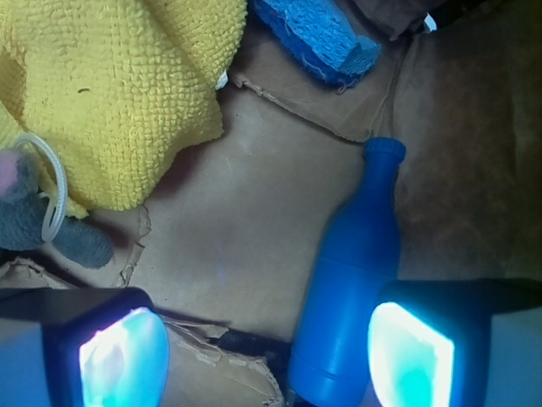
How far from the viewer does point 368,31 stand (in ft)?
0.431

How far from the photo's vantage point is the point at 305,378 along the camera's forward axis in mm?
106

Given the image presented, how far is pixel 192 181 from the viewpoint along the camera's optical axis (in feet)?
0.402

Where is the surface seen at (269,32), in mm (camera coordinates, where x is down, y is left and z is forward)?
(-74, 0, 121)

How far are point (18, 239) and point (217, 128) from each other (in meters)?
0.081

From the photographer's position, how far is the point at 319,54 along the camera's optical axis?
0.102 meters

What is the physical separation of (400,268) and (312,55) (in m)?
0.093

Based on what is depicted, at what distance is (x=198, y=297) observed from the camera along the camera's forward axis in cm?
12.6

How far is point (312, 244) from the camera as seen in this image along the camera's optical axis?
133mm

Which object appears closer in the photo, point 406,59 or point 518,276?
point 518,276

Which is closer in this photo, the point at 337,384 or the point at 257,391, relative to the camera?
the point at 337,384

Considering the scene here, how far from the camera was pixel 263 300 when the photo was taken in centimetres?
13.1

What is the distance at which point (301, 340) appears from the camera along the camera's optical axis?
0.114 metres

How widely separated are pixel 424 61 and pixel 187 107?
10.2 cm

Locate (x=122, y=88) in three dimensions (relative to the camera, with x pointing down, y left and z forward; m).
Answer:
(-0.031, 0.040, 0.073)

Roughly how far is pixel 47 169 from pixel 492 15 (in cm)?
14.4

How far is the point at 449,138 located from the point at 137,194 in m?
0.118

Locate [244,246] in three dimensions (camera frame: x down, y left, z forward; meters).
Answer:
(0.019, 0.012, 0.128)

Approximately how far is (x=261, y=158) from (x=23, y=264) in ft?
0.358

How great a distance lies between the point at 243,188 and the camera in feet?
0.414

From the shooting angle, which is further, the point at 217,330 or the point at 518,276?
the point at 217,330
